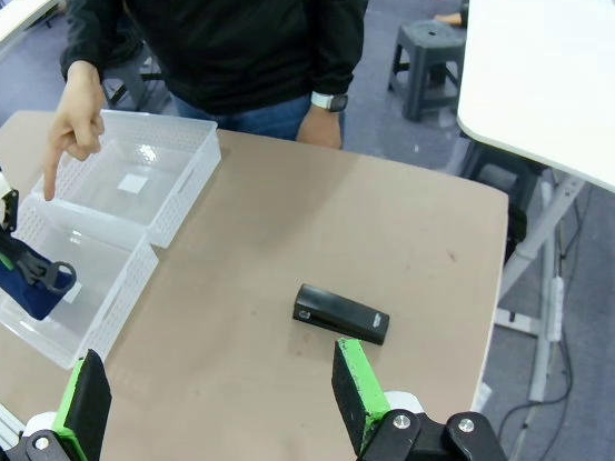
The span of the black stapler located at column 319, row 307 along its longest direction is 11.0 cm.
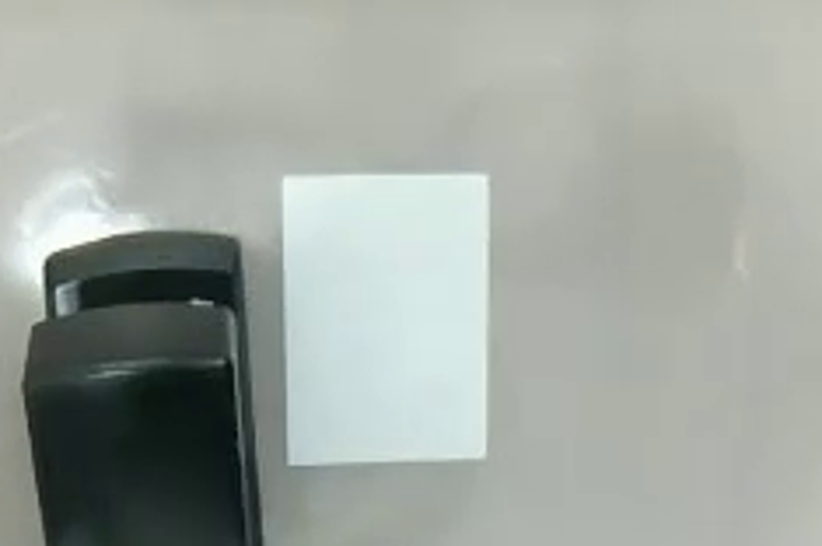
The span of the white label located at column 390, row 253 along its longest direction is 4.9 cm.
